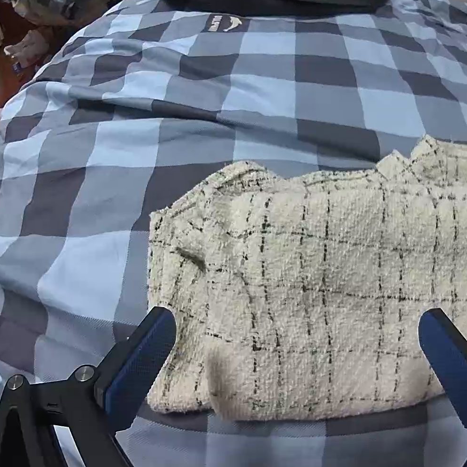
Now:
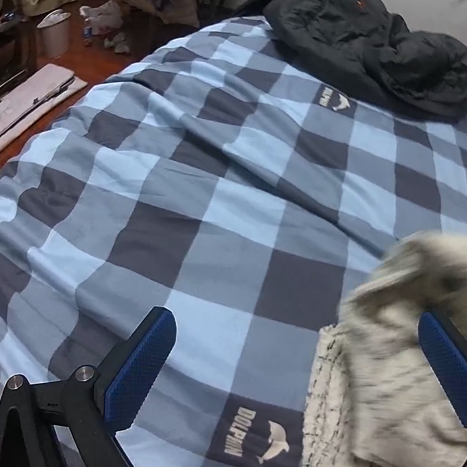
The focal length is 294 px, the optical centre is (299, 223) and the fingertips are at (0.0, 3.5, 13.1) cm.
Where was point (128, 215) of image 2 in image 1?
[32, 189]
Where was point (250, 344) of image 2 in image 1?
[129, 264]
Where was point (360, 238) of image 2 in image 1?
[246, 125]
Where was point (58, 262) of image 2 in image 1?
out of view
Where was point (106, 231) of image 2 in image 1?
[17, 211]
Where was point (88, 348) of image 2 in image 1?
[15, 321]
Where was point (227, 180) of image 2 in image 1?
[107, 122]
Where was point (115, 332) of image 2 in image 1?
[25, 294]
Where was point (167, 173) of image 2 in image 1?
[57, 138]
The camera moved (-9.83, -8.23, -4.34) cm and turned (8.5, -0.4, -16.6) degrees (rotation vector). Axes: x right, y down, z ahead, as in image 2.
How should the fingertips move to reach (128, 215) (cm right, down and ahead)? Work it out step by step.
Match in image 1: (32, 189)
Lens distortion: too large to triangulate
Estimated depth ~ 28.2 cm
Right of the camera ~ -18.7 cm
Down from the camera ~ -0.8 cm
Offset = (right, down, depth) - fingertips = (-18.7, -0.8, 28.2) - (0.0, 3.5, 13.1) = (-18.7, -4.3, 15.1) cm
If I closed now, would that point be between the fingertips? no
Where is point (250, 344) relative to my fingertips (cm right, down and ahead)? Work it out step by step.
Match in image 1: (129, 264)
Lens distortion: too large to triangulate
Estimated depth ~ 24.5 cm
Right of the camera ~ -4.4 cm
Down from the camera ~ 10.9 cm
Offset = (right, down, depth) - fingertips = (-4.4, 10.9, 24.5) - (0.0, 3.5, 13.1) = (-4.4, 7.4, 11.4) cm
If I closed now, would that point be between the fingertips? no
